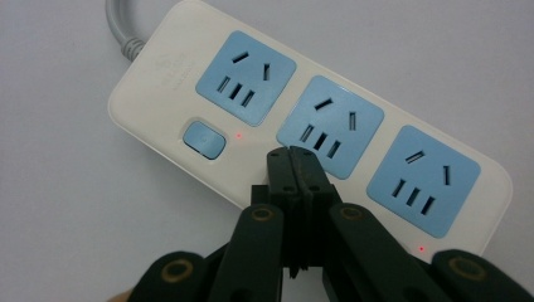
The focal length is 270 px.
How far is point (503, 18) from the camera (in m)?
0.148
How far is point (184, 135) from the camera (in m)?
0.118
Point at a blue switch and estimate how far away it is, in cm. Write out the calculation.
Location: (207, 141)
Opposite edges: (188, 129), (220, 151)
Size in pixels = √((220 − 188)² + (151 − 129)²) = 39 px
Actual size ≈ 1.7 cm
Distance = focal length × actual size ÷ size in pixels = 270 × 1.7 ÷ 39 = 11.8 cm
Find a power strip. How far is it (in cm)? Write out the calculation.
Location: (221, 97)
Opposite edges: (137, 58), (484, 247)
Size in pixels = √((484 − 137)² + (247 − 58)²) = 395 px
Actual size ≈ 16.4 cm
Distance = focal length × actual size ÷ size in pixels = 270 × 16.4 ÷ 395 = 11.2 cm
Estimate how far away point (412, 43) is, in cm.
14.9
